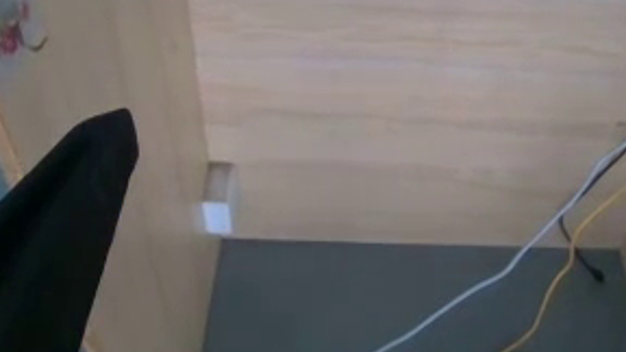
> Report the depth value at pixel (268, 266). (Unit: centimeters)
About 131.8 cm.
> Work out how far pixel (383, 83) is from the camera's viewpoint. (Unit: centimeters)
About 105.5 cm.
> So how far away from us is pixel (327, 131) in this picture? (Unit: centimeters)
About 112.9 cm.
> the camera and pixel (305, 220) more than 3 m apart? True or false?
False.
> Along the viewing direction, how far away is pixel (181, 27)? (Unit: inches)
About 36.6 in.
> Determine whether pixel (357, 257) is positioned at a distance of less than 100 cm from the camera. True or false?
False.
